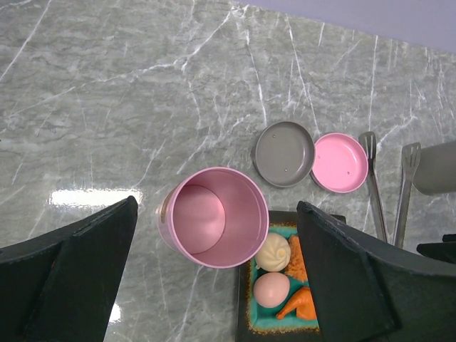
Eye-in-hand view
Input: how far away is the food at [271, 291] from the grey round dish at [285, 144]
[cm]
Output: 24.0cm
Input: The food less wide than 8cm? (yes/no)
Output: Yes
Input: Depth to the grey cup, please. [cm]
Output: 54.8cm
